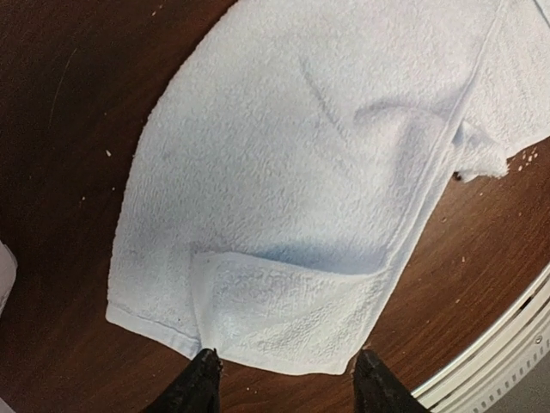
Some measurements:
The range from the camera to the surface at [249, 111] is 14 cm.
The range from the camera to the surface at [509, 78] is 14 cm.
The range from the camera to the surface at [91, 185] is 15 cm.
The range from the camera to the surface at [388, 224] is 15 cm.
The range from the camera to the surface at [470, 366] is 20 cm.
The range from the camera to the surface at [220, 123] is 14 cm.
